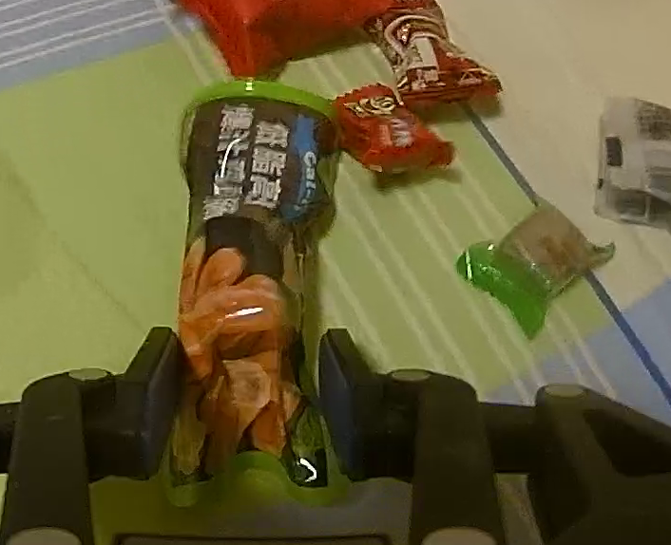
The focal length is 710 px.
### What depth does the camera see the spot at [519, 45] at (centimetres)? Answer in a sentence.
Relative to the camera, the spot at [519, 45] sits at a depth of 24 centimetres.

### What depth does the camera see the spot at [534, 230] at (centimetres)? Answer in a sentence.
Relative to the camera, the spot at [534, 230] sits at a depth of 19 centimetres.

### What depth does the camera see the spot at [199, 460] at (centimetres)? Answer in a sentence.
Relative to the camera, the spot at [199, 460] sits at a depth of 14 centimetres.

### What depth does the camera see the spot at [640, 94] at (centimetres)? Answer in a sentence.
Relative to the camera, the spot at [640, 94] sits at a depth of 24 centimetres.

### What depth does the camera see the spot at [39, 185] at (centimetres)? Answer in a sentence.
Relative to the camera, the spot at [39, 185] sits at a depth of 19 centimetres.

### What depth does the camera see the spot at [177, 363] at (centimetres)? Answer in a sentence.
Relative to the camera, the spot at [177, 363] sits at a depth of 14 centimetres.

